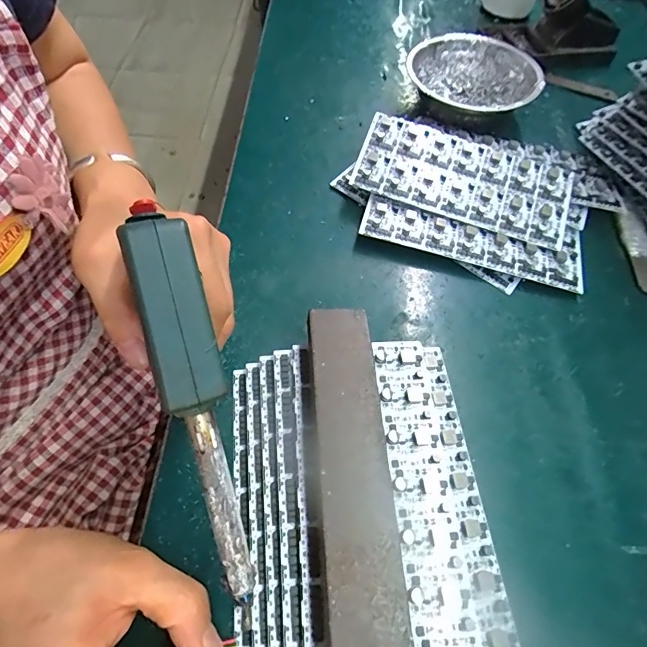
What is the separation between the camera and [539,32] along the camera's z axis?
1.541 feet

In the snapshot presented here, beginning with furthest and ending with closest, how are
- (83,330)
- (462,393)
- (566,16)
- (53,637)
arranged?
(566,16) → (83,330) → (462,393) → (53,637)

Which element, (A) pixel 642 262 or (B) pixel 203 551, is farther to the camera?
(A) pixel 642 262

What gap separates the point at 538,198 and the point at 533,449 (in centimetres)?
20.2

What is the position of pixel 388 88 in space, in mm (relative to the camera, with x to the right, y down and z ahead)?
(66, -242, 430)

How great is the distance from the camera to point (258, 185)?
0.364 meters

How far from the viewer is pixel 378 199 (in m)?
0.344

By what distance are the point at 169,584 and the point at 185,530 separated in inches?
1.50

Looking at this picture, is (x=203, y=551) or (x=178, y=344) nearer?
(x=178, y=344)

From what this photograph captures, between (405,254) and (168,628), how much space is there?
275 millimetres

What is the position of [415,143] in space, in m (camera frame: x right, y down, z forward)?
(0.078, -0.153, 0.354)

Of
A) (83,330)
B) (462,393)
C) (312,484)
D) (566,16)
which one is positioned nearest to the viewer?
(312,484)

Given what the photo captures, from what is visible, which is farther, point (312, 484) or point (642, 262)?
point (642, 262)

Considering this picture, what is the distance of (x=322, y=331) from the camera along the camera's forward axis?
239 mm

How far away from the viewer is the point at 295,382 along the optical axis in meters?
0.246

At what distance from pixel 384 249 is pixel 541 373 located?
0.479 ft

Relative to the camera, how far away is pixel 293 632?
7.50 inches

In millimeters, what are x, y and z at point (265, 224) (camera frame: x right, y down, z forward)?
(-48, -82, 345)

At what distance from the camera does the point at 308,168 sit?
377 millimetres

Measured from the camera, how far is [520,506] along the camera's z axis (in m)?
0.249

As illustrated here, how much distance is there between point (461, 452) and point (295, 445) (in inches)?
3.86

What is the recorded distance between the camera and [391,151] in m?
0.353

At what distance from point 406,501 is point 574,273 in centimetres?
22.8
